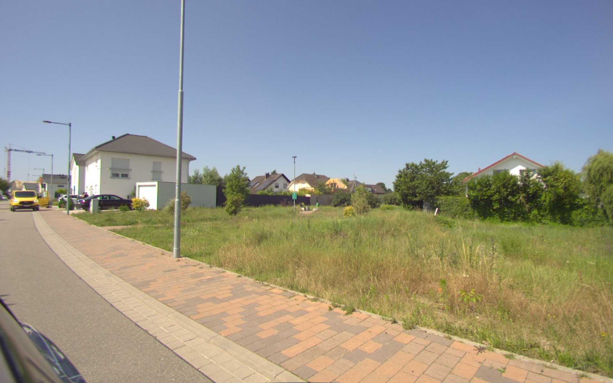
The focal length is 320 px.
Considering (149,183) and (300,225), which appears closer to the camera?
(300,225)

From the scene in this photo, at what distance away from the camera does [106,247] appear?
8.70 meters

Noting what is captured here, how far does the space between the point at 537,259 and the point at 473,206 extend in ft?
74.5

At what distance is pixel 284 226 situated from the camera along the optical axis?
506 inches

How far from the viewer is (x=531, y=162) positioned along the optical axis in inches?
1718

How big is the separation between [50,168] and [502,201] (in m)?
52.6

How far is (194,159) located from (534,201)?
36.7 meters

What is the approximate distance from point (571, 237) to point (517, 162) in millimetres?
25844

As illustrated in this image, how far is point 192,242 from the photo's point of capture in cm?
912

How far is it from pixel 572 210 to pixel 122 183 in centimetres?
4469

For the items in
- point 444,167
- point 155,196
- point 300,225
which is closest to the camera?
point 300,225

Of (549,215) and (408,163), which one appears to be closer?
(549,215)

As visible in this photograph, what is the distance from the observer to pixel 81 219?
18.1 m

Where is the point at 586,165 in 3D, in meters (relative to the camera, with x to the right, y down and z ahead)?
(27.24, -2.30, 30.45)

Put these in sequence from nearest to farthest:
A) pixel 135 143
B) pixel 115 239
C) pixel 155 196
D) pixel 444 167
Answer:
pixel 115 239 < pixel 155 196 < pixel 135 143 < pixel 444 167

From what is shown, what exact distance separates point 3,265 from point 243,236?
5.88 meters

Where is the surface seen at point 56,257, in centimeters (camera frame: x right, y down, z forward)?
(-584, 156, 759)

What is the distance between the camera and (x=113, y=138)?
37.7 metres

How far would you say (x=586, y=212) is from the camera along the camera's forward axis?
29848 mm

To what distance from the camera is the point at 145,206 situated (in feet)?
81.5

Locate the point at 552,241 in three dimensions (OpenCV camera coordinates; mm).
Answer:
(16866, 3308, 21415)

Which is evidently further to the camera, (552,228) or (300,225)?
(552,228)

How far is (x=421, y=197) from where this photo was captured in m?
37.1
